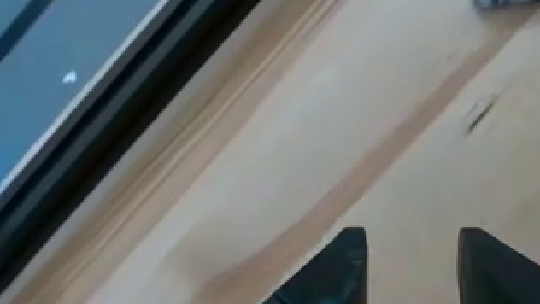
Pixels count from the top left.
distance camera the spot at pixel 409,164
196 mm.
distance camera the spot at pixel 325,263
85 mm.
distance camera the spot at pixel 323,64
223 mm.
distance camera the spot at pixel 462,116
190 mm.
distance camera the spot at pixel 134,193
254 mm.
distance camera the spot at pixel 503,36
189 mm.
